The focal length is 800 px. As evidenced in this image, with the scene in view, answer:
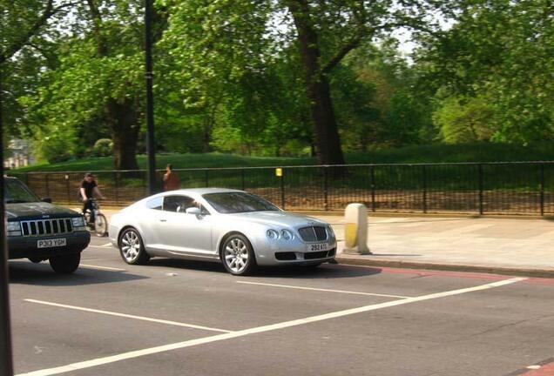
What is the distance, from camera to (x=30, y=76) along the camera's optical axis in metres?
36.5

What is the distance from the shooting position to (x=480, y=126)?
205 ft

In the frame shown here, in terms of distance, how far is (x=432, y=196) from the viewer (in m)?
22.8

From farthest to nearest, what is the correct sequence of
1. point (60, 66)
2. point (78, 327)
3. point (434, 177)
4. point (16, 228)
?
point (60, 66), point (434, 177), point (16, 228), point (78, 327)

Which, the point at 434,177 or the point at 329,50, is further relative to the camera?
the point at 329,50

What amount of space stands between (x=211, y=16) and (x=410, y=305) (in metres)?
14.9

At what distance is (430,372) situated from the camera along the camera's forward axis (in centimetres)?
663

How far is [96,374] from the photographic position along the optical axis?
679 centimetres

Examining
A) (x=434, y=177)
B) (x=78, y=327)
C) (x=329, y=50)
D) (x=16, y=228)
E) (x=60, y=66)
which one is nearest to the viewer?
(x=78, y=327)

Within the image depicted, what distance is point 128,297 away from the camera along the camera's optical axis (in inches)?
435

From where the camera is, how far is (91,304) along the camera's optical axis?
10.5 meters

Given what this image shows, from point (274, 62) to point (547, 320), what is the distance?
17752 mm

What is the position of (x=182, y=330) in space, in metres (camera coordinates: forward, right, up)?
(8.67, -1.02, -1.54)

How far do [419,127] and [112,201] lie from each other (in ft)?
124

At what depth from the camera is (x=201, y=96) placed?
79.7ft

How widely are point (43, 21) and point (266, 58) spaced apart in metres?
14.4

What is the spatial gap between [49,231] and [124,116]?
83.7 feet

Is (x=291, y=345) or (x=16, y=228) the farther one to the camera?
(x=16, y=228)

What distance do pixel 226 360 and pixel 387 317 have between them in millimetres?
2696

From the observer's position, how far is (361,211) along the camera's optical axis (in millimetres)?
15164

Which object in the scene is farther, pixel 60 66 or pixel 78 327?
pixel 60 66

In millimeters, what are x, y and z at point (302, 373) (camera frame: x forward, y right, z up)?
(6715, 215, -1559)

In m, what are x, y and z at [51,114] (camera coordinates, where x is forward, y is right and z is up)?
(31.66, -8.90, 2.91)
